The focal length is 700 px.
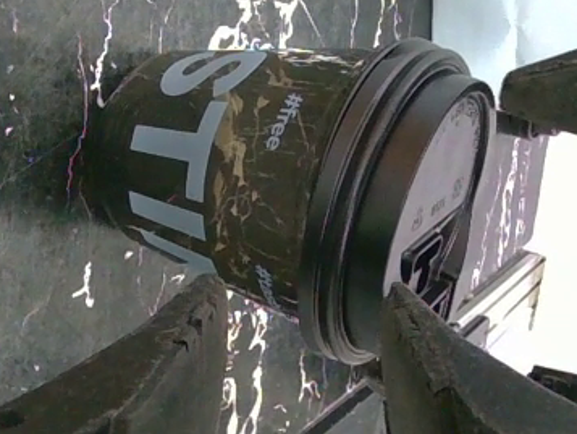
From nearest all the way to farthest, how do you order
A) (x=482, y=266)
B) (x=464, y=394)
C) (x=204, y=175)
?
(x=464, y=394) < (x=204, y=175) < (x=482, y=266)

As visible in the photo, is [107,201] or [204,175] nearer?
[204,175]

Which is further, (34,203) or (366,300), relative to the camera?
(34,203)

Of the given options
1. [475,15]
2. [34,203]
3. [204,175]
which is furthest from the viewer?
[475,15]

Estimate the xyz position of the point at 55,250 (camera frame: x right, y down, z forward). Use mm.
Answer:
(-72, 10, 219)

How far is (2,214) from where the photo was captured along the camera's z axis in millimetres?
200

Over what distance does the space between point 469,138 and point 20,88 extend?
0.407ft

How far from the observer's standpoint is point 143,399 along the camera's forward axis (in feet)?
0.270

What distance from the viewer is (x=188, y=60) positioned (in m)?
0.206

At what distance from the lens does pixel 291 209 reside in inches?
6.30

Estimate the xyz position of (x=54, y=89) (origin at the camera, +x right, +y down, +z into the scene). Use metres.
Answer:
(-0.068, -0.037, 0.205)

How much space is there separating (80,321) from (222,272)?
0.240ft

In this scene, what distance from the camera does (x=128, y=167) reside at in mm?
201

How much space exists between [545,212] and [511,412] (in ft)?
2.465

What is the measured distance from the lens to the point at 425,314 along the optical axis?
4.56 inches

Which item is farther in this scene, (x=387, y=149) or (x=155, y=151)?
(x=155, y=151)

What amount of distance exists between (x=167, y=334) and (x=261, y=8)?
19.6 cm

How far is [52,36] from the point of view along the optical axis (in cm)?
20.0

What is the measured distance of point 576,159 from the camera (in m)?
0.741

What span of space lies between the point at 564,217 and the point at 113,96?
662mm

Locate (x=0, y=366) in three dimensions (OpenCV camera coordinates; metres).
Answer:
(-0.086, 0.045, 0.211)

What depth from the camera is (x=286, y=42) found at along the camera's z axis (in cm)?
29.4

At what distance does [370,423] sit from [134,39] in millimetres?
339
